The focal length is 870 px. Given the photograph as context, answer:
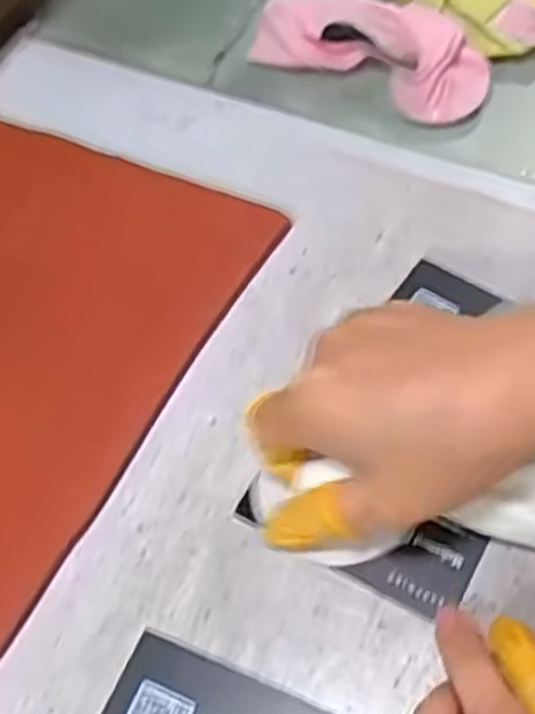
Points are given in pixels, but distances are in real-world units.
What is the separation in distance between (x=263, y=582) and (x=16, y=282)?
0.188 m

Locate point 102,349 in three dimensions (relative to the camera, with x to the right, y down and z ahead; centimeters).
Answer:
(-7.6, -0.5, 41.5)

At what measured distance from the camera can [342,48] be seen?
0.434m

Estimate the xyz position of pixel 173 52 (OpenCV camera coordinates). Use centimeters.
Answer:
(-5.4, -17.4, 48.8)

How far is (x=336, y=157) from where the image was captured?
416 millimetres

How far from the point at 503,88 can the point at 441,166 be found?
65mm

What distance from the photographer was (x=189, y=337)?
0.407 meters

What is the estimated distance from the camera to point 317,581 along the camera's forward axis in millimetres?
313

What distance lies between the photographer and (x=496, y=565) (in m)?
0.305

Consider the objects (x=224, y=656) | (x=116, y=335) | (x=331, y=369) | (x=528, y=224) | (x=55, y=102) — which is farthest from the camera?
(x=55, y=102)

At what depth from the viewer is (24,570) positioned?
40.2cm

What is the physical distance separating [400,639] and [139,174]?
24.3cm

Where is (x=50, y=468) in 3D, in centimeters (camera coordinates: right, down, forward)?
(-9.8, 5.0, 41.4)

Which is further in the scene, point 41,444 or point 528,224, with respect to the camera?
point 41,444

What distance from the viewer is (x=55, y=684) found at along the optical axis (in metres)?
0.313

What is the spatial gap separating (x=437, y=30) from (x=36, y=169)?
207 mm

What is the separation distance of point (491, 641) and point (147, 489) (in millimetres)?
138

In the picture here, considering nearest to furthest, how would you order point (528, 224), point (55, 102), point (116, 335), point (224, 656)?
point (224, 656) → point (528, 224) → point (116, 335) → point (55, 102)

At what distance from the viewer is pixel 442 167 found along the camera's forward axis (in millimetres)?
401

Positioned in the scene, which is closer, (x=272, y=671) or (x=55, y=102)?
(x=272, y=671)

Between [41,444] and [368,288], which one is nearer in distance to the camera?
[368,288]

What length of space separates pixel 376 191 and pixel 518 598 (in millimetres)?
194

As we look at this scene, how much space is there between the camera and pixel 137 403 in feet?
1.361
